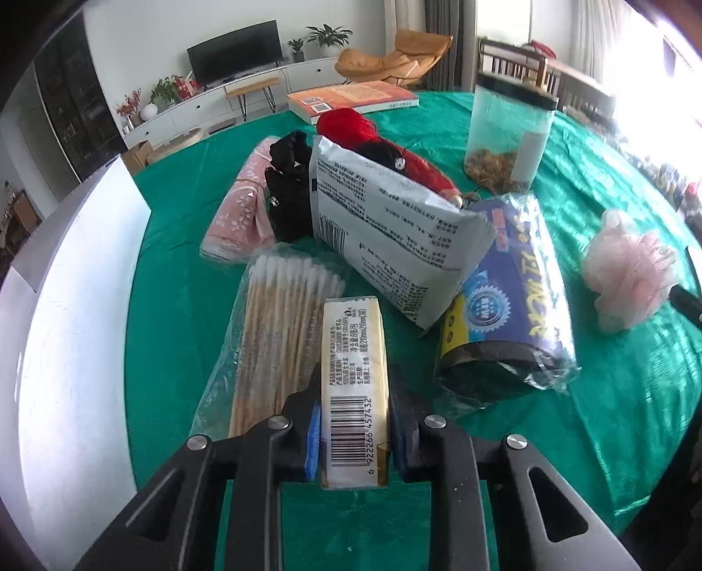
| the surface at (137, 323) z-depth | 0.188 metres |
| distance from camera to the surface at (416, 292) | 0.141 metres |
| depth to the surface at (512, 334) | 0.104 metres |
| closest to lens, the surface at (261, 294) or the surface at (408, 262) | the surface at (408, 262) |
